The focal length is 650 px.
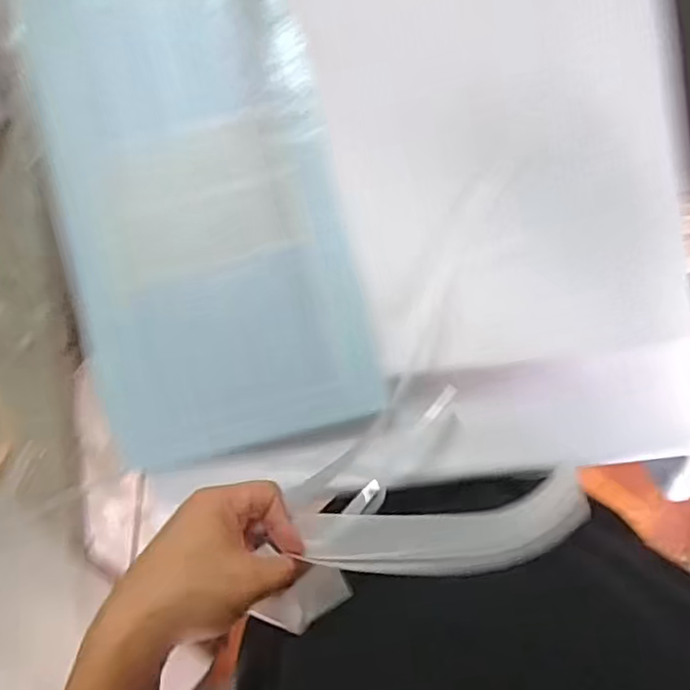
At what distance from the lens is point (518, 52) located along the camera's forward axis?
1.608ft

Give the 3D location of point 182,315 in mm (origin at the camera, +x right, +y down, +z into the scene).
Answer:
(-114, -20, 465)

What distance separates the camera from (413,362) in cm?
46.2

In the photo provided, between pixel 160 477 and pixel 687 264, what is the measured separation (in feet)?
1.313

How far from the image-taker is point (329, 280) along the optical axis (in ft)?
1.531

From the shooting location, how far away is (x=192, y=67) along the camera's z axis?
1.615ft

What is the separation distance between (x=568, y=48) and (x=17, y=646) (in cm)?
67.9

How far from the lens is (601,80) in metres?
0.479

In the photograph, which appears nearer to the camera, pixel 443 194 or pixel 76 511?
pixel 443 194

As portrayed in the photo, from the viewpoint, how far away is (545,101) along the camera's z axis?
0.482 m

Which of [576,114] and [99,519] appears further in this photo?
[99,519]

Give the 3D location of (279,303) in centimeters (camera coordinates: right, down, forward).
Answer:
(-4.6, -2.8, 46.7)

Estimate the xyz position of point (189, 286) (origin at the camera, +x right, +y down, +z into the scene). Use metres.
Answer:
(-0.108, -0.040, 0.465)

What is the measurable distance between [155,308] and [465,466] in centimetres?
25.0

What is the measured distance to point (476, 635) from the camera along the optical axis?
590 mm

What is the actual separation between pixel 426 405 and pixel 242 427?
13.2 cm

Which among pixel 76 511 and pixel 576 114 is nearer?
pixel 576 114

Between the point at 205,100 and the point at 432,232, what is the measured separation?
191 mm

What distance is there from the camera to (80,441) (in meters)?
0.626

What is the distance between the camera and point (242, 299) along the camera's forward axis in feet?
1.532

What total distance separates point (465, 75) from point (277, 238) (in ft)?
0.604
